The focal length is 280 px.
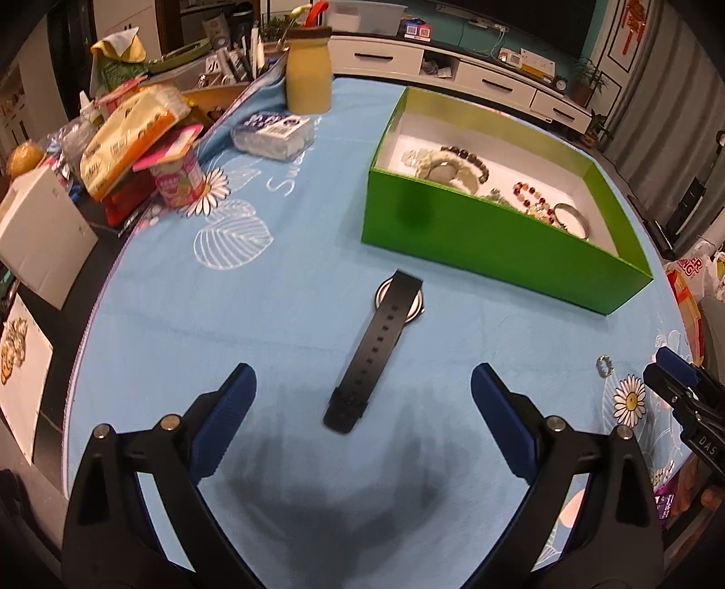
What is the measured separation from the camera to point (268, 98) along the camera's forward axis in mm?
292

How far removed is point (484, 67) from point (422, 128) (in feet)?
5.528

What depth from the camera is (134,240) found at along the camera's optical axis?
20.6 cm

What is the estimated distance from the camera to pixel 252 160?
27.4 centimetres

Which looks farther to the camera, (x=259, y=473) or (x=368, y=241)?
(x=368, y=241)

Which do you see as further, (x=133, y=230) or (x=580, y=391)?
(x=133, y=230)

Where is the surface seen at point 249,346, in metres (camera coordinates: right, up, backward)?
(-0.075, -0.040, -0.172)

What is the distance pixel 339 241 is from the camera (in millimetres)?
223

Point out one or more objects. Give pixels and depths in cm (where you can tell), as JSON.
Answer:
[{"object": "white box", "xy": [43, 236]}, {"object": "yogurt cup", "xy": [177, 181], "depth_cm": 20.8}, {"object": "tissue pack", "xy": [273, 132], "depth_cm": 25.6}, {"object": "yellow bottle", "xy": [309, 73], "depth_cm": 29.3}, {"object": "black watch", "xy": [375, 349], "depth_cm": 15.3}, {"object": "pale watch", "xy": [447, 170], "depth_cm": 25.0}]

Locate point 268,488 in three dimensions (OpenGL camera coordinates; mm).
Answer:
(-55, -119, -126)

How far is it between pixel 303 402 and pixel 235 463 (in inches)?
2.39

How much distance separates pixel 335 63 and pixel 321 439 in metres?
1.890

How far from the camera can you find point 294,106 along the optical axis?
336 millimetres

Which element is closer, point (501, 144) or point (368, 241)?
point (368, 241)

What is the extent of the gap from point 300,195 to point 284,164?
58 mm

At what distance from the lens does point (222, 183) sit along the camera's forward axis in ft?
0.818

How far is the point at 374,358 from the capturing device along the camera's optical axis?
0.151 m

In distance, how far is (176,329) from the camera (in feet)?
0.558
